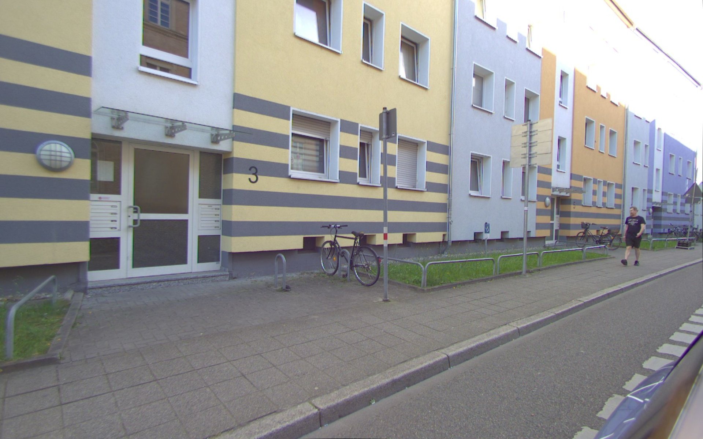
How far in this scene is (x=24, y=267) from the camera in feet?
15.8

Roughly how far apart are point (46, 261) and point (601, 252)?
15.3m

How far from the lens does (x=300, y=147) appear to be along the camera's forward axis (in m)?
8.00

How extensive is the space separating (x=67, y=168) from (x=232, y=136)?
2.47 metres

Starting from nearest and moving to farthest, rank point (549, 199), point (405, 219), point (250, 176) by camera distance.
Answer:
point (250, 176)
point (405, 219)
point (549, 199)

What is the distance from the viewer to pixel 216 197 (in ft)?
22.3

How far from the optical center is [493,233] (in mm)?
12497

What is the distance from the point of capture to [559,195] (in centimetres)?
1672

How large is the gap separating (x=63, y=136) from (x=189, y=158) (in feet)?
6.12

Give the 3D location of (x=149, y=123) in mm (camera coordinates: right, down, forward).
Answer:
(-3070, -1384, 5665)

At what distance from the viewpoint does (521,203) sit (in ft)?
44.6

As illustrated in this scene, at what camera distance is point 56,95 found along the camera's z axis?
191 inches

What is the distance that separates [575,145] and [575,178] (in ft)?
4.69

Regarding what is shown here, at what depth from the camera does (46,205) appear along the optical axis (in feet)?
15.8

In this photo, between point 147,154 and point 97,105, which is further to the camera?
point 147,154

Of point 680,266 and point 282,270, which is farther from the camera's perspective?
point 680,266

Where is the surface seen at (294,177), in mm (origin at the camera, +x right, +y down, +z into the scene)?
(-1056, -728, 7377)

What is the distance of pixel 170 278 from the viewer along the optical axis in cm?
594

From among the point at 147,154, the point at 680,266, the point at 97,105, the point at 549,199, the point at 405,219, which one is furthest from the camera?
the point at 549,199

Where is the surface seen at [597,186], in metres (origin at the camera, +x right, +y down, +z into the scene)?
(12.62, -1.42, 18.28)

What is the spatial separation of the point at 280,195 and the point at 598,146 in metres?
18.0

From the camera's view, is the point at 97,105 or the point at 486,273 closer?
the point at 97,105

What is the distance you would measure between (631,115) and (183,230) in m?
24.9
